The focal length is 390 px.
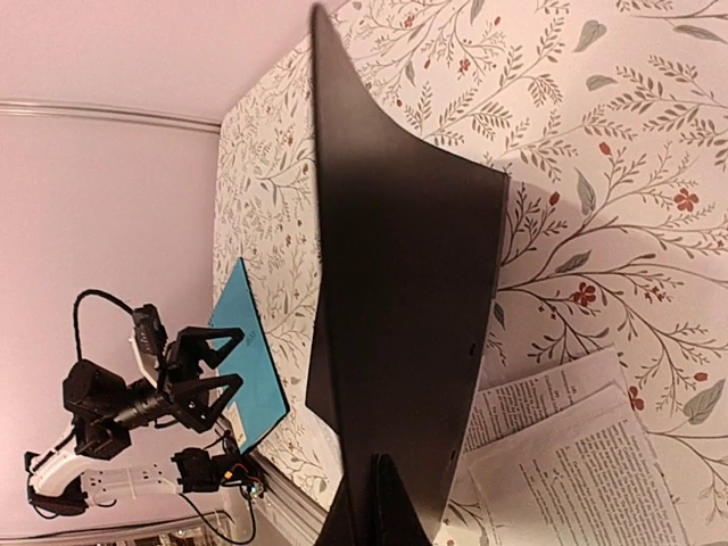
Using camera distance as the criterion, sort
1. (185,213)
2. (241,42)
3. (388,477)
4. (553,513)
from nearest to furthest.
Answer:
(388,477) → (553,513) → (241,42) → (185,213)

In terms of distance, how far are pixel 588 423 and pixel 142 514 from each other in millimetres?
1000

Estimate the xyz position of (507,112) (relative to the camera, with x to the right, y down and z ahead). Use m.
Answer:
(0.109, -0.123, 0.269)

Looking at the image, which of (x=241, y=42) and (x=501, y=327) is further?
(x=241, y=42)

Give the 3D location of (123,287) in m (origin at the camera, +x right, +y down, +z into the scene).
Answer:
(-0.555, 0.037, 0.770)

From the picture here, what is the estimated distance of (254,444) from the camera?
65.0cm

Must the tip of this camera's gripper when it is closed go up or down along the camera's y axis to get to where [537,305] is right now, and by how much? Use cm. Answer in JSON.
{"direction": "up", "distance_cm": 2.8}

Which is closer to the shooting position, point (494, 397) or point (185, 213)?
point (494, 397)

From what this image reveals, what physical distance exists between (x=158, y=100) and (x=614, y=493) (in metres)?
0.988

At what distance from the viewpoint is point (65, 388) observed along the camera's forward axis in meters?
0.354

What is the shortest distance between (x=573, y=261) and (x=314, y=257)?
0.327 meters

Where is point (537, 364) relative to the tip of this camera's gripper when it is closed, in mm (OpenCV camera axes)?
(120, 14, 158)

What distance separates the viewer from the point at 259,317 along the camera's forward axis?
631 millimetres

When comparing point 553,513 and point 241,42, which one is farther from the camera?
point 241,42

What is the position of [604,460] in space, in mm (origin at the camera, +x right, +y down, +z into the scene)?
(159, 126, 204)

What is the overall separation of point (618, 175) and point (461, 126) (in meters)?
0.142

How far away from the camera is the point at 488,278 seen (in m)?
0.273

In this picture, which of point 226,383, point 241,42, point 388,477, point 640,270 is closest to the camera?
point 388,477

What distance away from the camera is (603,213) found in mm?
215

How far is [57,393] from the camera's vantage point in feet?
2.126

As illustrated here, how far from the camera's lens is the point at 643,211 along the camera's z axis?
194 mm

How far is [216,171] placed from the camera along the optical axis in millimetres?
921

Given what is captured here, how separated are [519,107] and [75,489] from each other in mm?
812

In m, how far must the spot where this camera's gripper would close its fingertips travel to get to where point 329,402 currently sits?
0.389

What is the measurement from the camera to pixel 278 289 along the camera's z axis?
0.575 m

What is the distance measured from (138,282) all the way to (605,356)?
2.934 ft

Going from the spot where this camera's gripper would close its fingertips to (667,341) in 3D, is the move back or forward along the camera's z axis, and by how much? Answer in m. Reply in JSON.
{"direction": "forward", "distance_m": 0.087}
